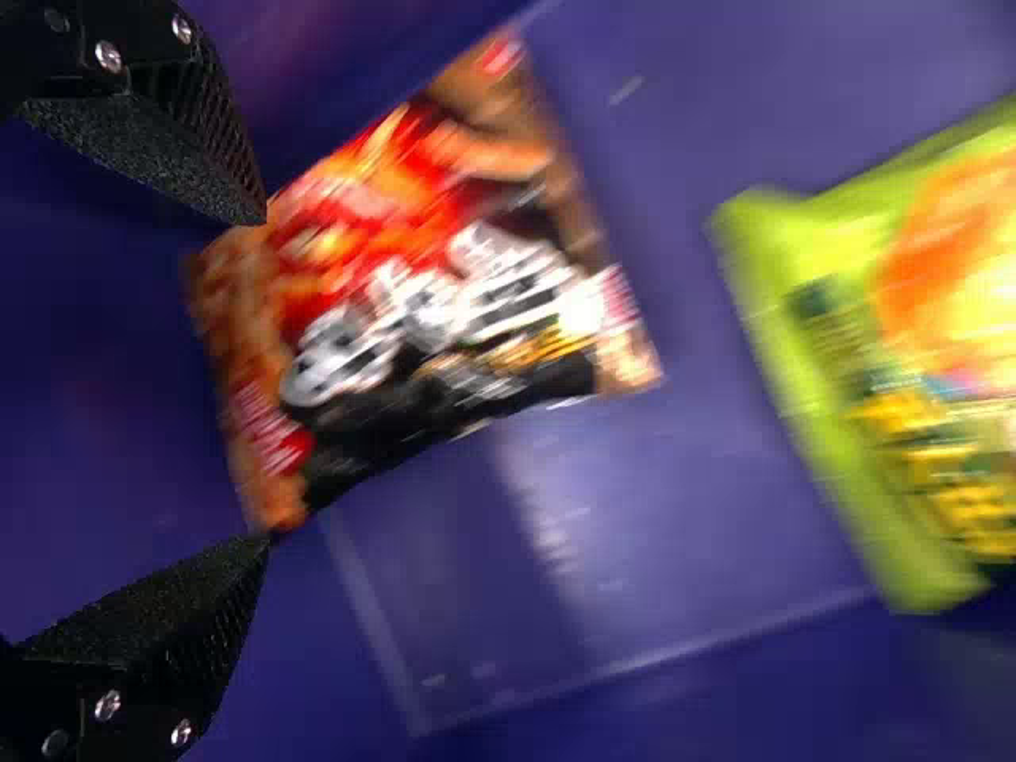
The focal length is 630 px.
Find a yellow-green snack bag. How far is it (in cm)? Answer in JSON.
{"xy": [931, 365], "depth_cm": 21.9}
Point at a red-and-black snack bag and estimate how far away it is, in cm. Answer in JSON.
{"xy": [431, 288], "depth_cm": 26.8}
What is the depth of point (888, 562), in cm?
24.1
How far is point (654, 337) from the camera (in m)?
0.284
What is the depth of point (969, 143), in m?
0.218
